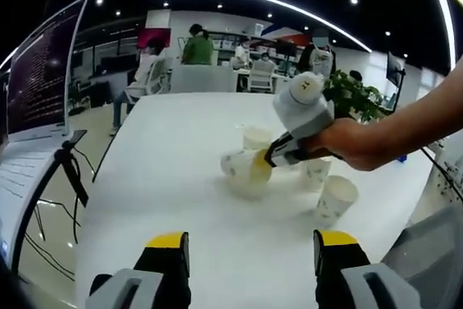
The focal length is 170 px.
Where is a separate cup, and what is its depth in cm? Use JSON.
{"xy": [256, 137], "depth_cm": 41.0}
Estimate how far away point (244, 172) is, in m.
0.317
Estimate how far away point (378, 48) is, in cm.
326.4
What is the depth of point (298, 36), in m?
4.473
